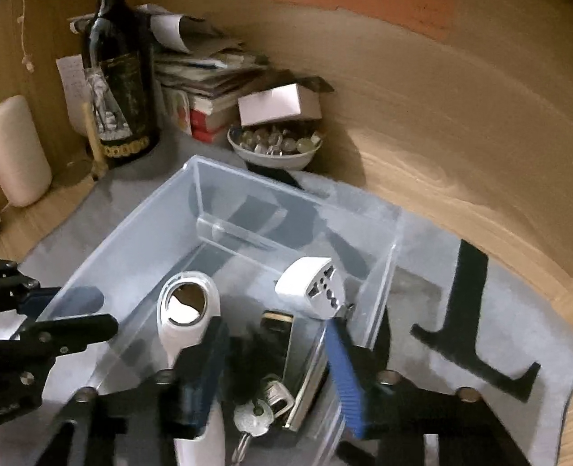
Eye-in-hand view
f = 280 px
### In this picture, how far from the camera is the spot at pixel (x=188, y=145)?
Measured from the camera, the spot at pixel (x=188, y=145) is 29.2 cm away.

### What's nearer the camera in this picture, the spot at pixel (x=372, y=130) or the spot at pixel (x=299, y=203)?
The spot at pixel (x=372, y=130) and the spot at pixel (x=299, y=203) differ in depth, and the closer of them is the spot at pixel (x=299, y=203).

### i need the depth for the spot at pixel (x=279, y=116)
The depth of the spot at pixel (x=279, y=116) is 26.7 cm.

